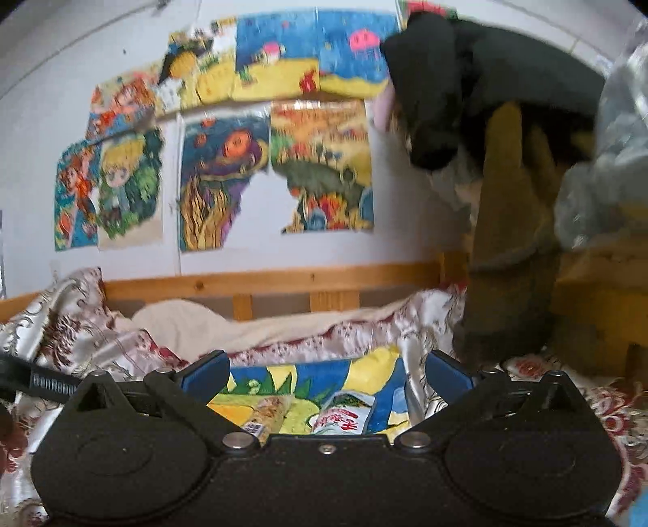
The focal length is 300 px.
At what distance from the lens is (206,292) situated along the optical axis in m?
0.71

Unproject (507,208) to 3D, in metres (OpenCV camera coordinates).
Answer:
(0.218, -0.086, 0.316)

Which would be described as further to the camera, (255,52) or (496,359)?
(255,52)

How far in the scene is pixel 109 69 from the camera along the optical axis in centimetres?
67.3

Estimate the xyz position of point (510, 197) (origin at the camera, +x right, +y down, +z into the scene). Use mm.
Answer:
(223, -101, 312)

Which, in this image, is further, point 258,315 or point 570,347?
point 258,315

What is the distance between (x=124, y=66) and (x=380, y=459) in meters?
1.23

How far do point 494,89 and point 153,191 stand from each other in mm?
842

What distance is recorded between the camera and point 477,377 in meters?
0.09

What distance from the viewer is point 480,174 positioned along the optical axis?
17.15 inches

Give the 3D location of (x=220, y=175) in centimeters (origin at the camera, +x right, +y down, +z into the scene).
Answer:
(-28.8, -27.8, 74.1)

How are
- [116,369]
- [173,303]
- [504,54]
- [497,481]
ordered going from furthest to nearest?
[173,303], [116,369], [504,54], [497,481]

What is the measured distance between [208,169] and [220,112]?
0.17 meters

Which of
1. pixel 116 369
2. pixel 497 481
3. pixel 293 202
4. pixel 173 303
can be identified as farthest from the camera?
pixel 293 202

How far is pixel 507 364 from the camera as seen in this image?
0.32m

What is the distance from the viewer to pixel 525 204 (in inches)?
11.81

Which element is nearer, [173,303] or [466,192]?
[466,192]

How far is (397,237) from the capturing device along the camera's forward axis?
2.525ft

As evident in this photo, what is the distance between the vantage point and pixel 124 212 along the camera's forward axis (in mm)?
736

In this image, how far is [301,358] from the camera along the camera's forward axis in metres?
0.56

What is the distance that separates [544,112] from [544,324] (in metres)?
0.29

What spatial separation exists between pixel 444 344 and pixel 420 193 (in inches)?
17.73

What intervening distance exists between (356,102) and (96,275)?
862mm
